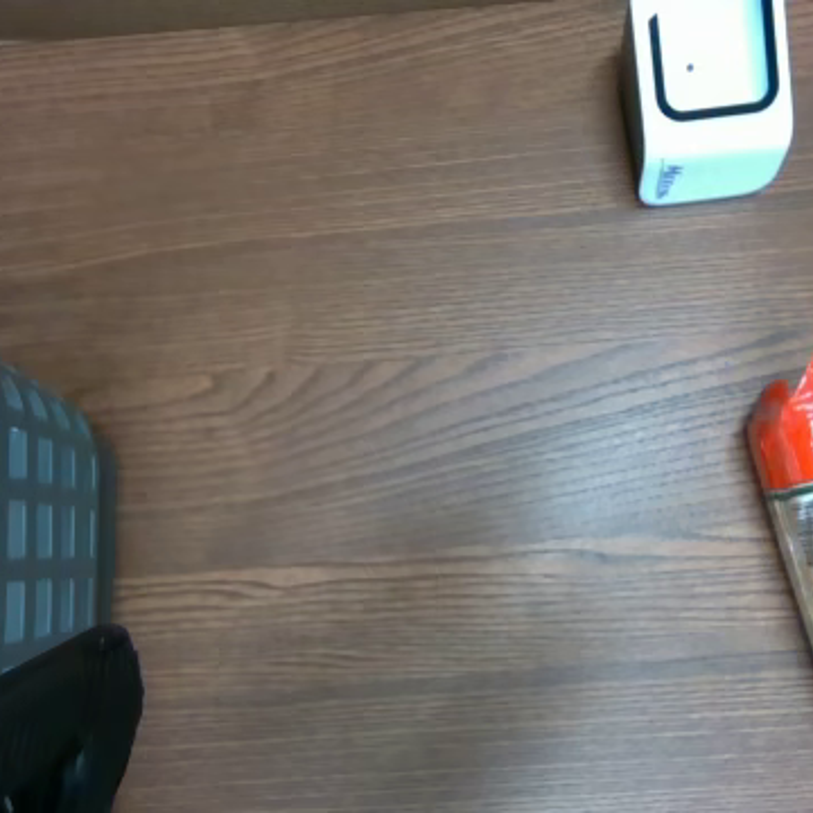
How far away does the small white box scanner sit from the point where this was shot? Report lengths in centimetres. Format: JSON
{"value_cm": 42.5}

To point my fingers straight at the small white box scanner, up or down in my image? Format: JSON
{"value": "up"}

